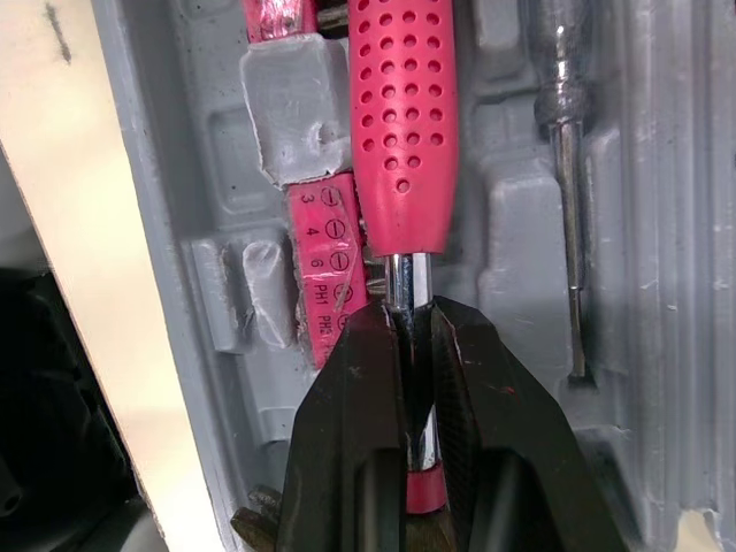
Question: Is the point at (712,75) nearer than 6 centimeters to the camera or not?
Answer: no

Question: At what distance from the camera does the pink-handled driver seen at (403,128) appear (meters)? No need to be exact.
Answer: ~0.09 meters

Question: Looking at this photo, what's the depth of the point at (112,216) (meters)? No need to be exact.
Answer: ~0.14 meters

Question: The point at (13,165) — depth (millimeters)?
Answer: ~140 millimeters

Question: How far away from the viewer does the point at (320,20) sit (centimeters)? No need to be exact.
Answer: ~10 centimeters

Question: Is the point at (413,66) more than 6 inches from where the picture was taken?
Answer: no

